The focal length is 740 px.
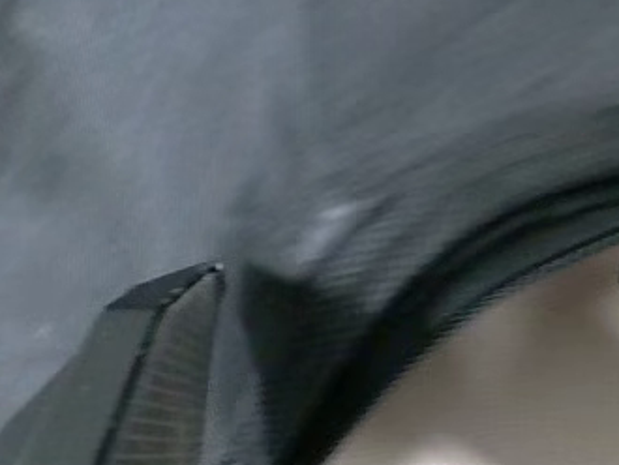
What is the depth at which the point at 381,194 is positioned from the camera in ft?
0.326

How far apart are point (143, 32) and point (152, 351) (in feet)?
0.242

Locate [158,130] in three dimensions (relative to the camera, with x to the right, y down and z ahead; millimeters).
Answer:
(-25, -17, 126)

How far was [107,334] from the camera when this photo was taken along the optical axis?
0.077 m

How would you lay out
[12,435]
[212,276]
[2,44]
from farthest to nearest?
[2,44] → [212,276] → [12,435]

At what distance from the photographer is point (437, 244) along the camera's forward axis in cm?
9.8

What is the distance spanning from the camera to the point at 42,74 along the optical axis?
0.140m

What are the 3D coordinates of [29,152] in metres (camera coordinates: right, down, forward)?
(-0.052, -0.015, 0.140)

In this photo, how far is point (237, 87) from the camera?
118 mm

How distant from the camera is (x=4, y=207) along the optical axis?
141 millimetres

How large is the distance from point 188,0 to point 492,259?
0.223 ft

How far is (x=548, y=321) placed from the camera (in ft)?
0.339

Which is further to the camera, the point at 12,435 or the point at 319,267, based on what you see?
the point at 319,267

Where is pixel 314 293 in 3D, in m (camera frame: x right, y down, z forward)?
(0.001, 0.009, 0.105)

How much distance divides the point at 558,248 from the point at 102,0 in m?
0.093

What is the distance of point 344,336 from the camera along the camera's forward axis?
0.104 meters

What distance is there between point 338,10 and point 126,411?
6.9 cm

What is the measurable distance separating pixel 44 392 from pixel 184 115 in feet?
0.208

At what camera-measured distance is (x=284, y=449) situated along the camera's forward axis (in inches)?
4.42

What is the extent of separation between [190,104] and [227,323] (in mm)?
37

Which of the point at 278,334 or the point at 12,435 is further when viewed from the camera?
the point at 278,334

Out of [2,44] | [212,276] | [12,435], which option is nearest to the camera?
[12,435]

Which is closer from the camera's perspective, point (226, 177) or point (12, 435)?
point (12, 435)
